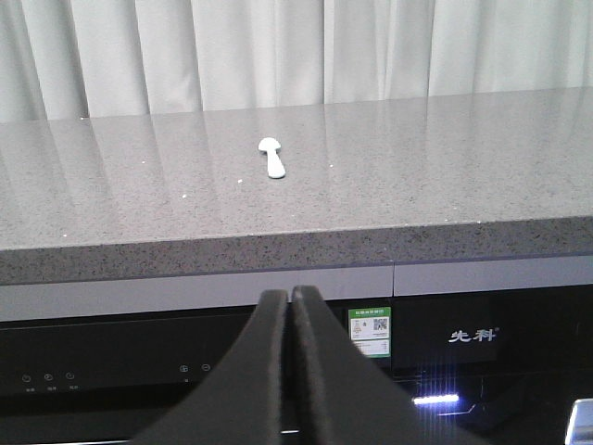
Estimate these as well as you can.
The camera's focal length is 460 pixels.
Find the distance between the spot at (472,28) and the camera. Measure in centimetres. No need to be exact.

95 centimetres

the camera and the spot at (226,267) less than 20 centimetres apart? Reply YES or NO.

NO

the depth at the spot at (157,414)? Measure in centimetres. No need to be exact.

52 centimetres

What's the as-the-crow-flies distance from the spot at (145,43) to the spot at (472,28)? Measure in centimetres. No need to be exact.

68 centimetres

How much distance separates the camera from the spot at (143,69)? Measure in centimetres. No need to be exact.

100 centimetres

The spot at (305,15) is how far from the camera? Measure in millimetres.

957 millimetres

